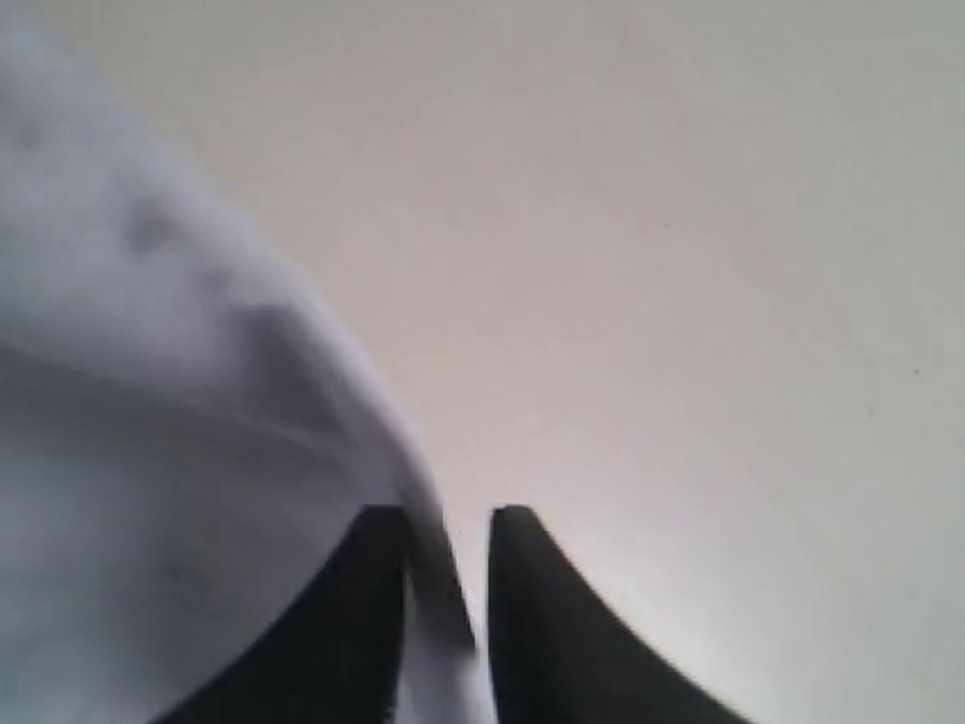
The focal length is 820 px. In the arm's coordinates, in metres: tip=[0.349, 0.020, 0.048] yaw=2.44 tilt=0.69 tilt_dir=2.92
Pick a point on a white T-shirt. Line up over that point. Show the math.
White T-shirt: at (96, 469)
Where the gripper would land: (233, 462)
Error right in the image ≈ -0.028 m
Error up in the image ≈ 0.002 m
Image right, in the arm's axes = (cos(yaw), sin(yaw)) = (cos(2.44), sin(2.44)) = (-0.764, 0.645)
Image up, in the arm's axes = (-sin(yaw), cos(yaw)) = (-0.645, -0.764)
Move = error right × image right + error up × image up = -0.028 × (-0.764, 0.645) + 0.002 × (-0.645, -0.764) = (0.020, -0.020) m
New position = tip + move = (0.349, 0.020) + (0.020, -0.020) = (0.369, 0.000) m
Distance to move = √(0.020² + (-0.020)²) = 0.028 m
Lined up already (within 0.02 m)? 0.028 ≥ 0.02, so no
